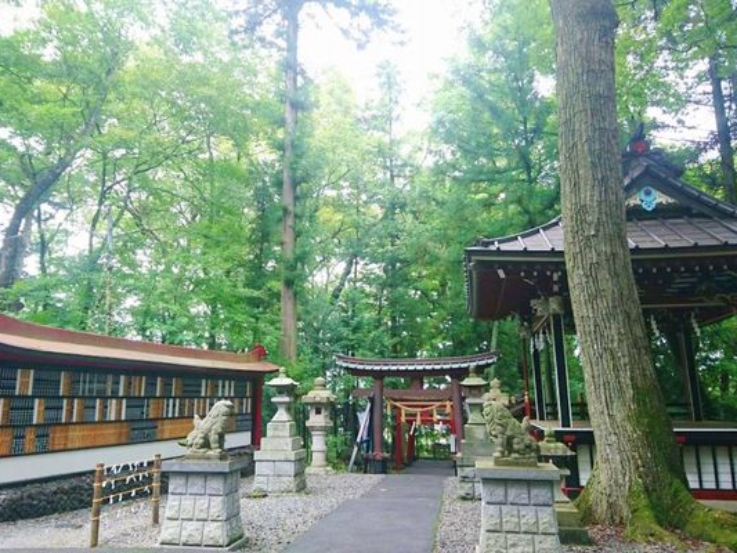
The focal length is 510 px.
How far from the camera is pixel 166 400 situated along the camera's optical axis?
11.4 m

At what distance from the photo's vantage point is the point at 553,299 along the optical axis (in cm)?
875

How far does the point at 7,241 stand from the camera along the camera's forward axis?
15.1 meters

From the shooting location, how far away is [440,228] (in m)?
18.9

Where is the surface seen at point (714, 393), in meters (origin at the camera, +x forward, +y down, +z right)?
(17.49, 4.02, 11.91)

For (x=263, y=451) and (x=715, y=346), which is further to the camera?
(x=715, y=346)

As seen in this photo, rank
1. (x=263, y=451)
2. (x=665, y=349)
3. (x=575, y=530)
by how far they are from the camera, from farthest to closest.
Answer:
1. (x=665, y=349)
2. (x=263, y=451)
3. (x=575, y=530)

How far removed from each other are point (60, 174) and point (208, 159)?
4.69 m

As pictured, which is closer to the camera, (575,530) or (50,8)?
(575,530)

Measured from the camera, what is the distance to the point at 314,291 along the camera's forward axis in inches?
870

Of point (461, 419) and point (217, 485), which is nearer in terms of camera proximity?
point (217, 485)

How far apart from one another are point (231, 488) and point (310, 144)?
47.6 feet

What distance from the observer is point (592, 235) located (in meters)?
5.93

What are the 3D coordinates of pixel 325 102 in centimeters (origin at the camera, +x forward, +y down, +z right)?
(2441, -823, -203)

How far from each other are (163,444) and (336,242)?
13.9m

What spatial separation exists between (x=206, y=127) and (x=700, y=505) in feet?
51.6

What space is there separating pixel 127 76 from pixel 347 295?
10435 millimetres

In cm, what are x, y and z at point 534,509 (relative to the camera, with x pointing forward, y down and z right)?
(493, 224, 160)

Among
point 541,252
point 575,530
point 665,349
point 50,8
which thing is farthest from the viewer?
point 665,349

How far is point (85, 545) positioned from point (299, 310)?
13537 mm

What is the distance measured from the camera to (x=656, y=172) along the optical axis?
9.81 m

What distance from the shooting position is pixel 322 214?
24.6m

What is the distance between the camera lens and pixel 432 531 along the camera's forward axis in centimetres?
644
